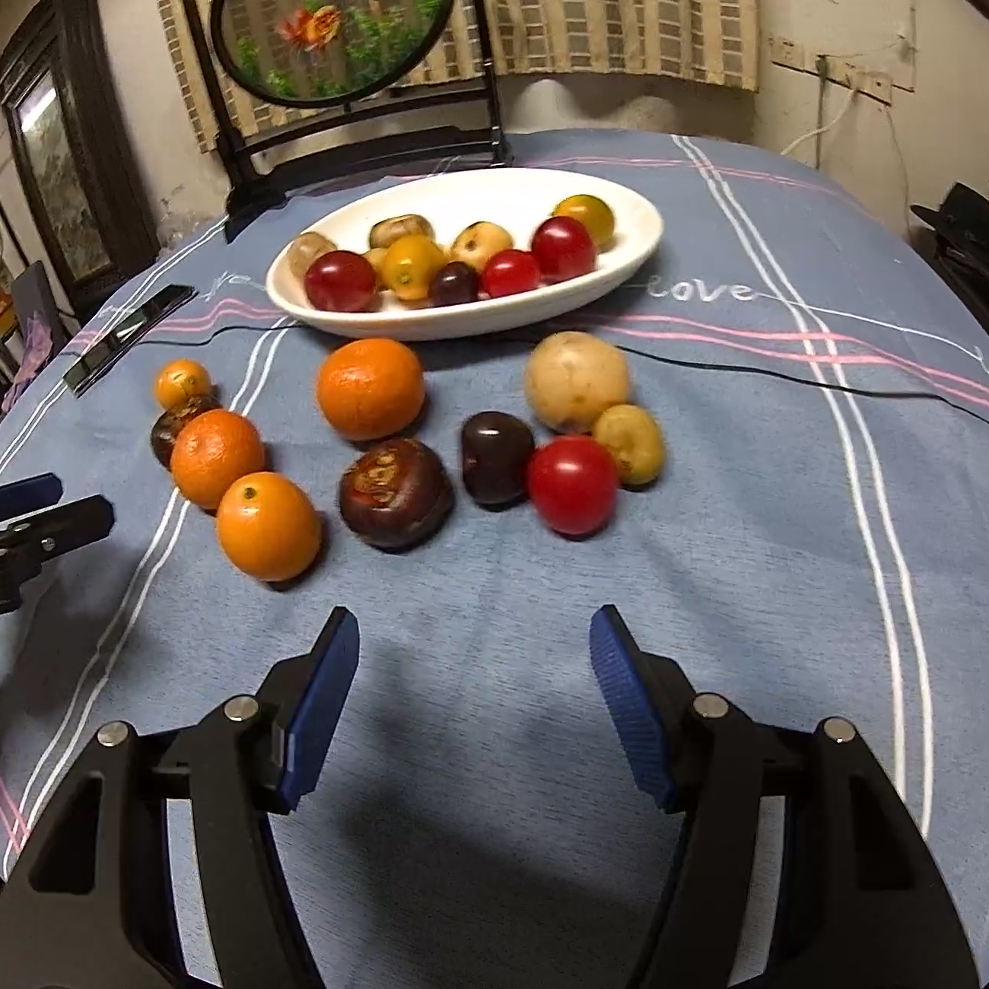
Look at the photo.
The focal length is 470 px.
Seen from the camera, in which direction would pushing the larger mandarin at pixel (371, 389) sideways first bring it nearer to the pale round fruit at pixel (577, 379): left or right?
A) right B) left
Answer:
A
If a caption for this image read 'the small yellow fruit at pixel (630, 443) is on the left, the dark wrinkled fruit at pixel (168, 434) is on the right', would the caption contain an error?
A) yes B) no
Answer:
A
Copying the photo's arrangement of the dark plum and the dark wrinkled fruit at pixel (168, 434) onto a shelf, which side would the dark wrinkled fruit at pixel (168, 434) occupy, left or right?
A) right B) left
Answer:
B
